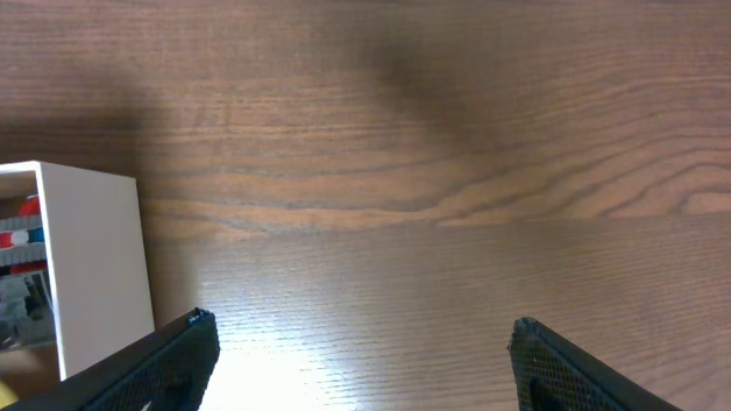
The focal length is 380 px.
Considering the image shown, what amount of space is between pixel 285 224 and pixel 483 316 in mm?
181

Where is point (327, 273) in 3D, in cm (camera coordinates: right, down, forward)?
(-3.1, 5.5, 30.7)

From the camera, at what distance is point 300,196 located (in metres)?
0.307

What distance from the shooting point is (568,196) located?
1.075ft

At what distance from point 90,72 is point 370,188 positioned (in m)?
0.242

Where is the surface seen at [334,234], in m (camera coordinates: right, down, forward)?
(-0.025, 0.024, 0.309)

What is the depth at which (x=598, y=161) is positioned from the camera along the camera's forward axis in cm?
33.1

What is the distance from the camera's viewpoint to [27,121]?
290 millimetres

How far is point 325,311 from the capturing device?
30.6cm

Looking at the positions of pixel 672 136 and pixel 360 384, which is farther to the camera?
pixel 672 136

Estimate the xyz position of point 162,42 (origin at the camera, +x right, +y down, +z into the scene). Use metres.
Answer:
(-0.164, -0.132, 0.301)

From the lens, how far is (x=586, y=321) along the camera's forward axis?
0.325 m

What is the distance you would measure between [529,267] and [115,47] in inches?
15.14

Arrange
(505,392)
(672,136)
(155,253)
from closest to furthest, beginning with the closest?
(155,253), (505,392), (672,136)

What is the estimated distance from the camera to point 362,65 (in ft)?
1.036

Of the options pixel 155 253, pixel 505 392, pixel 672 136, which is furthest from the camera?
pixel 672 136

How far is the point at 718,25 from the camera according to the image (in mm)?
346

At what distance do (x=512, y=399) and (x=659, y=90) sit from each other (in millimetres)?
302

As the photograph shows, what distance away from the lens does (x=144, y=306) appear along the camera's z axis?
278mm

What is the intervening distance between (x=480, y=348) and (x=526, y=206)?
126 mm

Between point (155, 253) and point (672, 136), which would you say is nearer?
point (155, 253)

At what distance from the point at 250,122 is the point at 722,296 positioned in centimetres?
43.7

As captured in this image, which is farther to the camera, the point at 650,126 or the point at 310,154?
the point at 650,126
